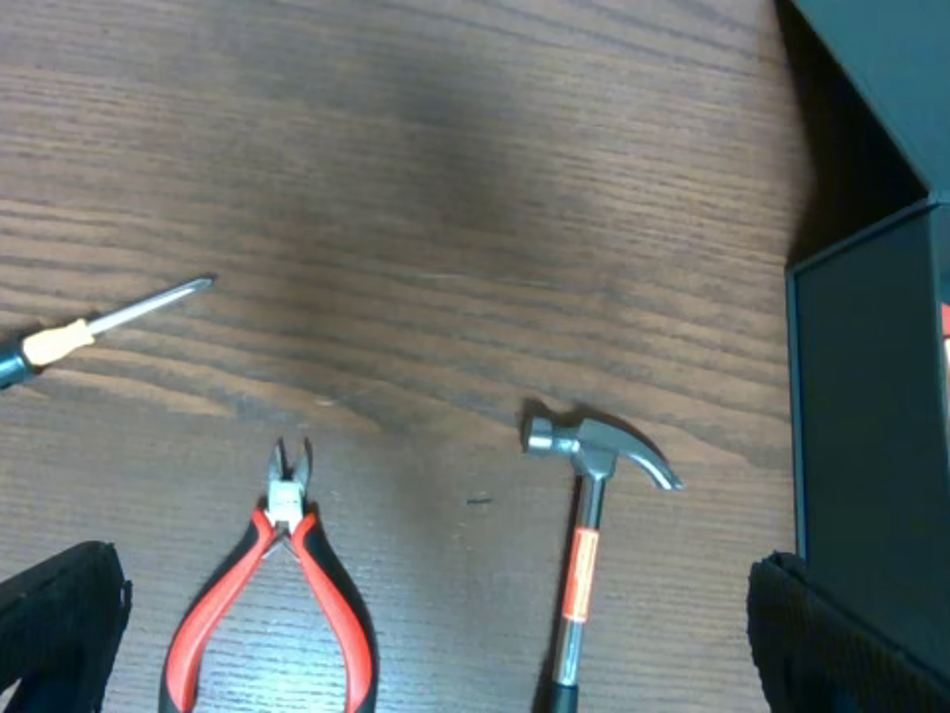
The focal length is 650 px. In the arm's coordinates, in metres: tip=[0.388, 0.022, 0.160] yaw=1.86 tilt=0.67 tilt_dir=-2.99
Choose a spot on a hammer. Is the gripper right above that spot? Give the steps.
Hammer: at (590, 525)
Spot straight below the gripper: (391, 526)
Error right in the picture ≈ 0.080 m
Error up in the picture ≈ 0.001 m
Picture right, in the arm's axes = (cos(yaw), sin(yaw)) = (cos(1.86), sin(1.86)) = (-0.285, 0.958)
Picture up, in the arm's axes = (-sin(yaw), cos(yaw)) = (-0.958, -0.285)
Move = error right · picture right + error up · picture up = 0.080 · (-0.285, 0.958) + 0.001 · (-0.958, -0.285) = (-0.024, 0.076) m
Goal = tip + move = (0.388, 0.022) + (-0.024, 0.076) = (0.364, 0.098) m
Distance to move = √((-0.024)² + 0.076²) = 0.080 m
Lined up (within 0.02 m)? 0.080 ≥ 0.02, so no
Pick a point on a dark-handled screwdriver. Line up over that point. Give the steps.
Dark-handled screwdriver: at (2, 365)
Spot straight below the gripper: (391, 526)
Error right in the picture ≈ -0.150 m
Error up in the picture ≈ 0.059 m
Picture right, in the arm's axes = (cos(yaw), sin(yaw)) = (cos(1.86), sin(1.86)) = (-0.285, 0.958)
Picture up, in the arm's axes = (-sin(yaw), cos(yaw)) = (-0.958, -0.285)
Move = error right · picture right + error up · picture up = -0.150 · (-0.285, 0.958) + 0.059 · (-0.958, -0.285) = (-0.014, -0.161) m
Goal = tip + move = (0.388, 0.022) + (-0.014, -0.161) = (0.374, -0.139) m
Distance to move = √((-0.014)² + (-0.161)²) = 0.162 m
Lined up before the move (within 0.02 m)? 0.162 ≥ 0.02, so no
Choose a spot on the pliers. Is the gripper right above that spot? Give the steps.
Pliers: at (333, 603)
Spot straight below the gripper: (391, 526)
Error right in the picture ≈ -0.022 m
Error up in the picture ≈ -0.028 m
Picture right, in the arm's axes = (cos(yaw), sin(yaw)) = (cos(1.86), sin(1.86)) = (-0.285, 0.958)
Picture up, in the arm's axes = (-sin(yaw), cos(yaw)) = (-0.958, -0.285)
Move = error right · picture right + error up · picture up = -0.022 · (-0.285, 0.958) + (-0.028) · (-0.958, -0.285) = (0.033, -0.013) m
Goal = tip + move = (0.388, 0.022) + (0.033, -0.013) = (0.421, 0.009) m
Distance to move = √(0.033² + (-0.013)²) = 0.035 m
Lined up (within 0.02 m)? 0.035 ≥ 0.02, so no
